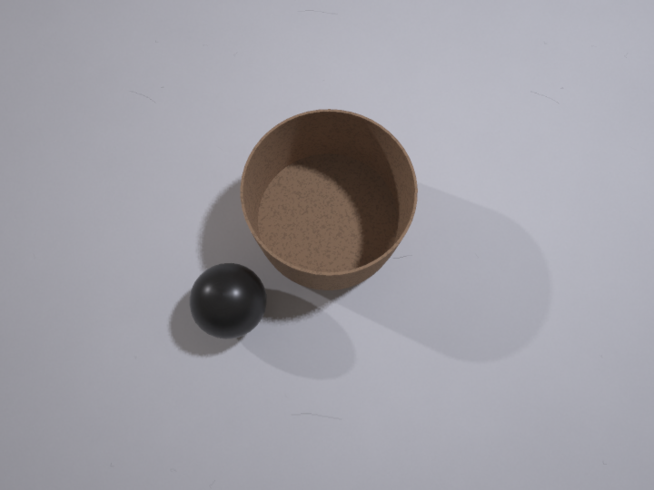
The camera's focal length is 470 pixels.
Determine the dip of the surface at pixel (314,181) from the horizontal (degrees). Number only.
0

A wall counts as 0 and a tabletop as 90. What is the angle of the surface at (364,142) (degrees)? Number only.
1

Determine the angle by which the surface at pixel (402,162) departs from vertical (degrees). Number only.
1

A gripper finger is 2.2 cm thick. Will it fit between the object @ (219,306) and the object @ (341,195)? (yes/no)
No.

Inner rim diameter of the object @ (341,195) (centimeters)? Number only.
8.5

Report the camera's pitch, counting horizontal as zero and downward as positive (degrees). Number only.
75

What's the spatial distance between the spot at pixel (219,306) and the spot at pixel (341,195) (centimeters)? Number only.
10.0

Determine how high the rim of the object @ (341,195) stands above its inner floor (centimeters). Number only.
4.7

